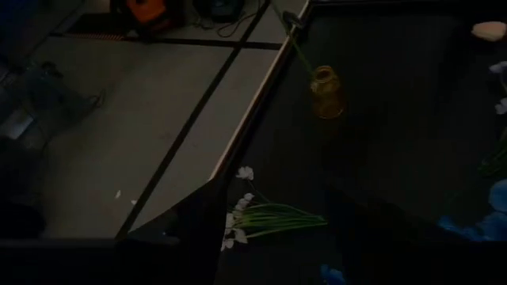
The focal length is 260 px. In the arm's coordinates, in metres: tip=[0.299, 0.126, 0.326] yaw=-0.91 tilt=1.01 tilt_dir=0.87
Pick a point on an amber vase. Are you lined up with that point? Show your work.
Amber vase: pixel (328, 96)
Where the gripper would land if lowered straight down: below the image
Error right in the image: about 0.046 m
Error up in the image: about 0.294 m
Image right, in the arm's axes = (cos(yaw), sin(yaw)) = (cos(-0.91), sin(-0.91)) = (0.614, -0.790)
Image up, in the arm's axes = (-sin(yaw), cos(yaw)) = (0.790, 0.614)
Move = error right * image right + error up * image up = 0.046 * (0.614, -0.790) + 0.294 * (0.790, 0.614) = (0.261, 0.144) m
Target = tip + move = (0.299, 0.126) + (0.261, 0.144) = (0.560, 0.270) m
Length of the move = sqrt(0.261^2 + 0.144^2) = 0.298 m
Lined up (within 0.02 m)? 0.298 >= 0.02, so no
